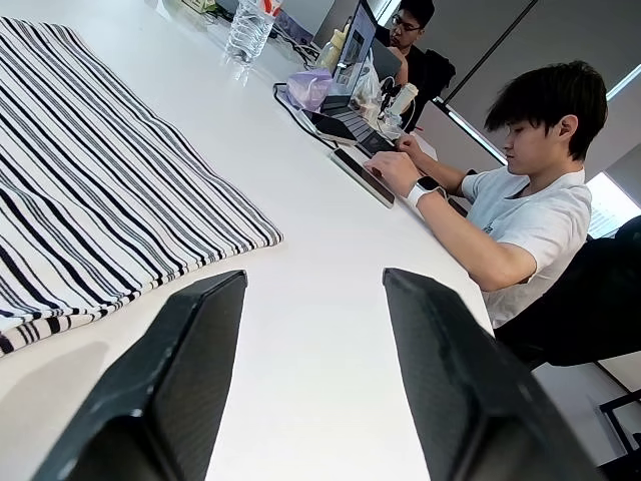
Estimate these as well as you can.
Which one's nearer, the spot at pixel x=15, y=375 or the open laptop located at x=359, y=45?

Should be the spot at pixel x=15, y=375.

